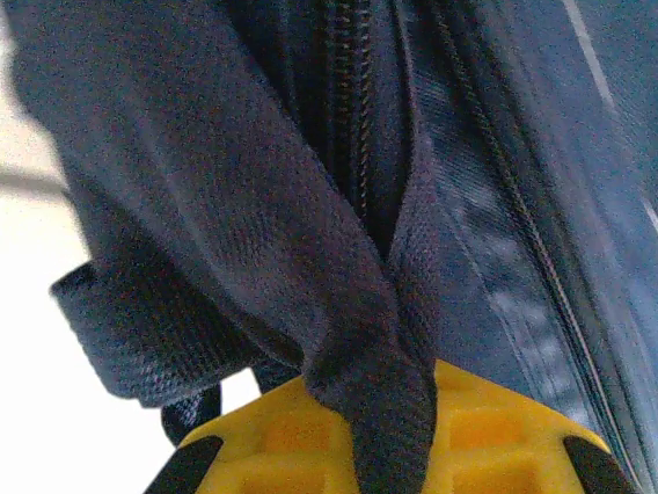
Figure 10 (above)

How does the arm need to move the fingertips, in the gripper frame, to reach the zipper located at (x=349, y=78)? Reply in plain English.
The fingertips need to go 5 millimeters left, 59 millimeters up and 12 millimeters forward.

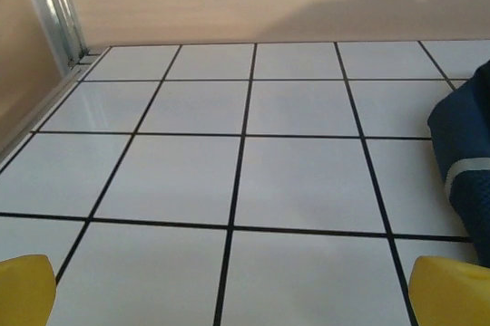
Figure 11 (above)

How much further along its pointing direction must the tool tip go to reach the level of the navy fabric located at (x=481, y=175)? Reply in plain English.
Around 102 millimeters to go.

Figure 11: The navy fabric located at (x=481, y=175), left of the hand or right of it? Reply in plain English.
Right.

